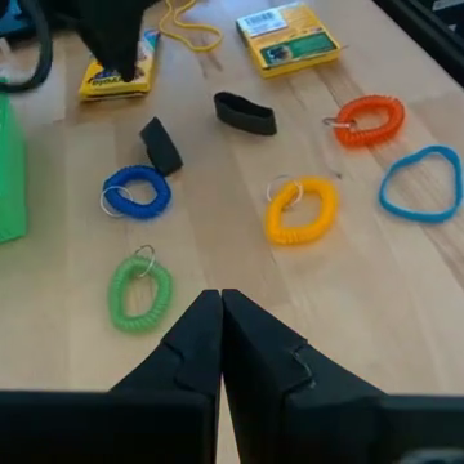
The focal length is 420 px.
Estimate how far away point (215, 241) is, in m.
0.29
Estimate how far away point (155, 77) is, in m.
0.42
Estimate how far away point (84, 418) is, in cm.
3.5
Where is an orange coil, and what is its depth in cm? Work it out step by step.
Position in the image: (353, 137)
Opposite edges: (334, 130), (404, 111)
Span in pixels = sqrt((404 - 334)^2 + (130 - 111)^2) = 73 px
Actual span ≈ 5.3 cm
Distance from the camera = focal length * actual span / span in pixels = 420 * 5.3 / 73 = 30.5 cm
